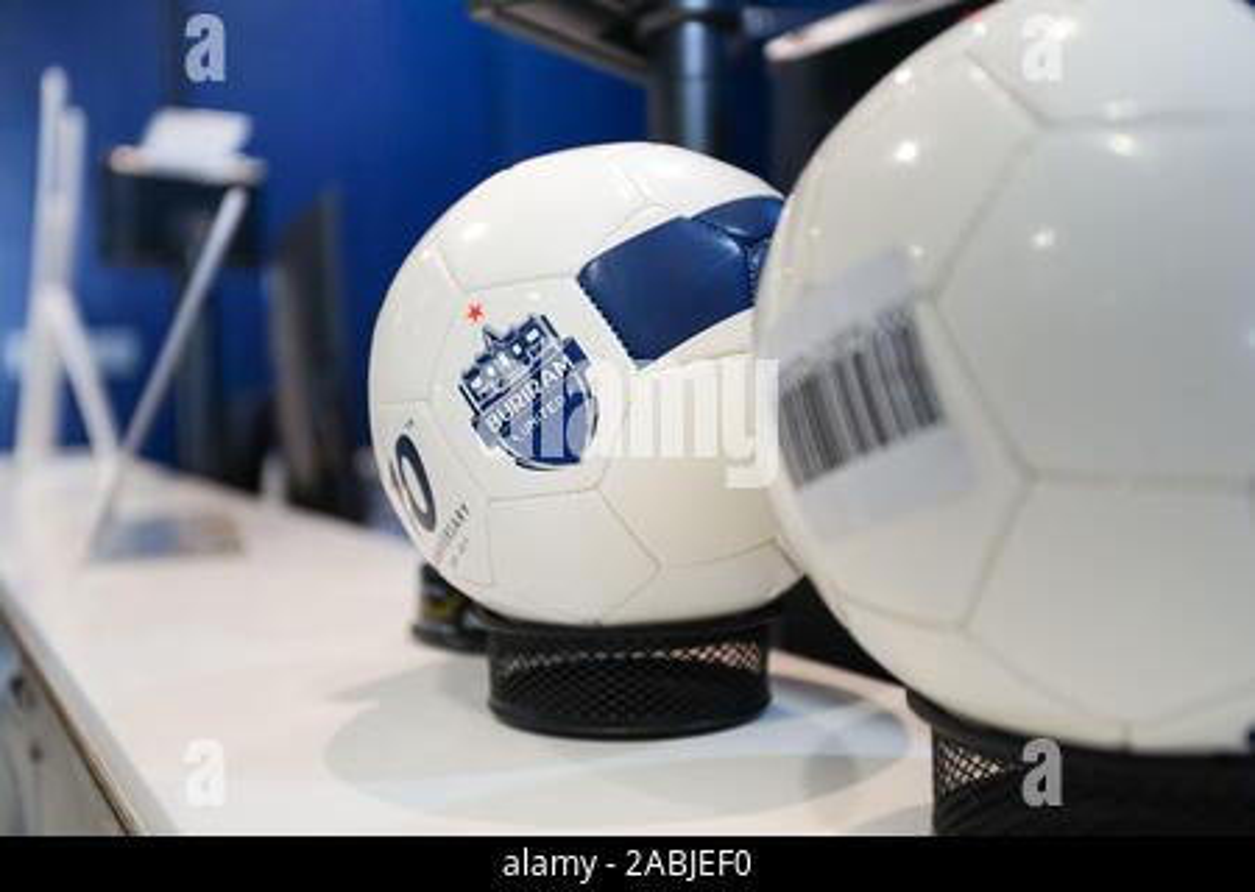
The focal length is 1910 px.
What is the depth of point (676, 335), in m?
0.821
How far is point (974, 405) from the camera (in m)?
0.642
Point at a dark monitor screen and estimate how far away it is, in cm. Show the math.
Pixel: (313, 363)
Edges: (305, 213), (324, 511)
Apparent size = sqrt((324 - 305)^2 + (511 - 213)^2) = 299 px
True size ≈ 28.3 cm
Distance from the camera = focal length * true size / apparent size = 1910 * 28.3 / 299 = 180.8 cm
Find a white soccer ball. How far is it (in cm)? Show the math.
Pixel: (573, 386)
Edges: (573, 620), (584, 151)
Apparent size = sqrt((584 - 573)^2 + (620 - 151)^2) = 469 px
True size ≈ 20.4 cm
Distance from the camera = focal length * true size / apparent size = 1910 * 20.4 / 469 = 83.1 cm
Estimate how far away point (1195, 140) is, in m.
0.635
